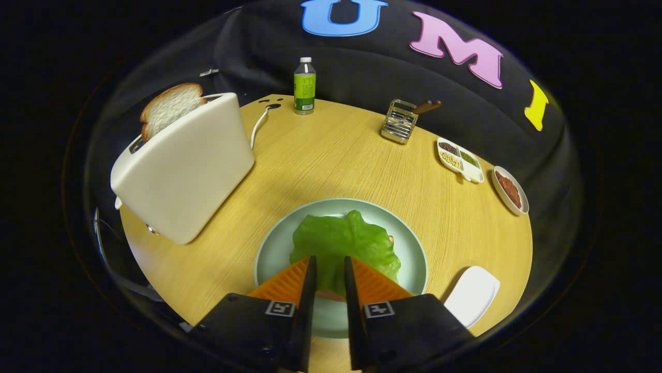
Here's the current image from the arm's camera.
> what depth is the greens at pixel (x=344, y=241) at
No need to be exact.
17 cm
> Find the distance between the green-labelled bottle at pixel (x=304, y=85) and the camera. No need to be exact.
37 cm
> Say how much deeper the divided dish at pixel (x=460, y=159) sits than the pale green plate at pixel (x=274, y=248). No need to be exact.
17 cm
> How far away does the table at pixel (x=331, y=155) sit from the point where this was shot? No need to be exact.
33 cm
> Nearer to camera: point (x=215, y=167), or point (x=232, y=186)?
point (x=215, y=167)
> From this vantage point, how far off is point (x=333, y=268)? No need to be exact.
14 cm
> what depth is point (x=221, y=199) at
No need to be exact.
22 cm
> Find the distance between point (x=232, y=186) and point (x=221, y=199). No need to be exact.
3 cm
